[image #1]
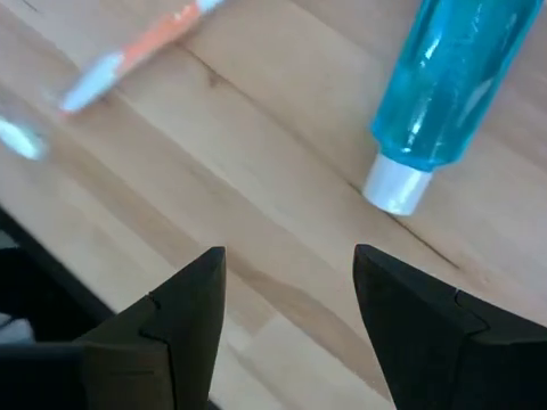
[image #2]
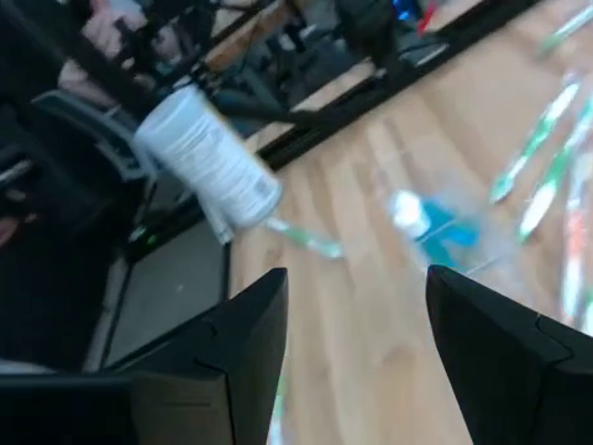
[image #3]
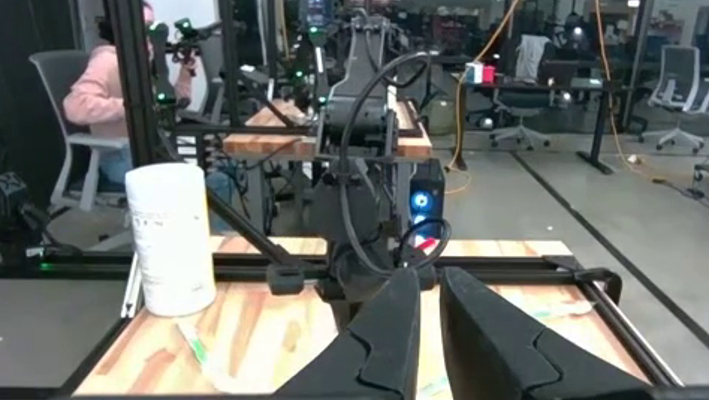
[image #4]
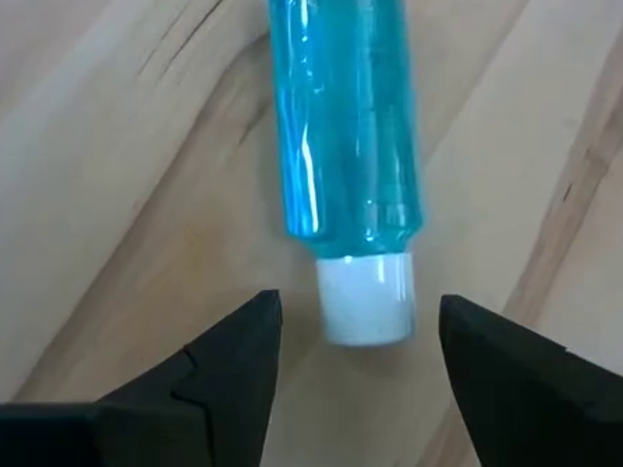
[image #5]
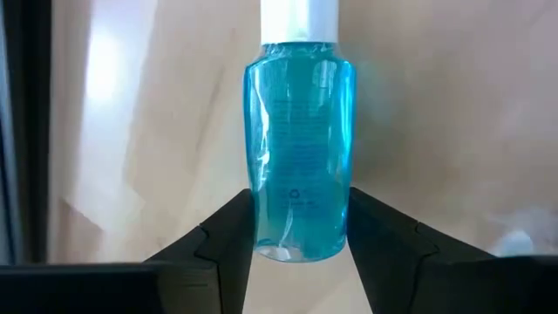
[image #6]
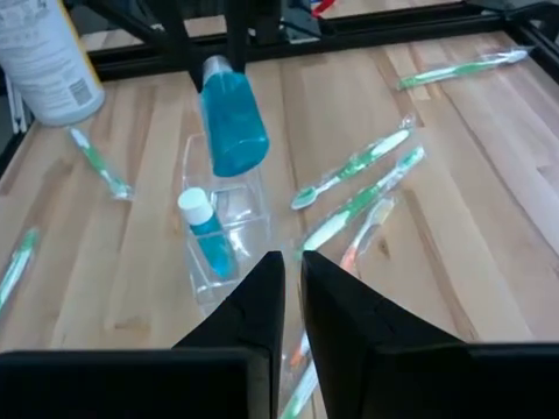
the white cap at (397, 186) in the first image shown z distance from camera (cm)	15
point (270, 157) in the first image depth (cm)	19
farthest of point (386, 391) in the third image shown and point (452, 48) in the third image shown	point (452, 48) in the third image shown
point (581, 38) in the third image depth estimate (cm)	421
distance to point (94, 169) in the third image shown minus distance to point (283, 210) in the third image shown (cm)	-70
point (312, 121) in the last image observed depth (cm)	49
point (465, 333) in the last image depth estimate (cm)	30
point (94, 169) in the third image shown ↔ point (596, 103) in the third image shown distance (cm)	415
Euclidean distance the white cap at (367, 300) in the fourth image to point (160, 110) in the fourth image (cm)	6
